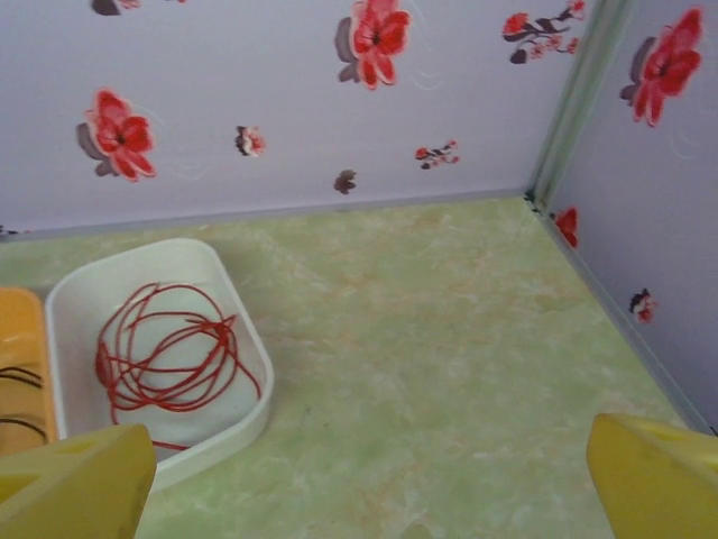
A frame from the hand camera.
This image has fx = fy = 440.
Input: The white tray at column 67, row 303 — how far ahead of the fingertips along the approach axis? A rough figure will do. Don't use digits.
Output: twelve inches
Input: Would lining up on the white tray at column 67, row 303 mean heading right?
Output: no
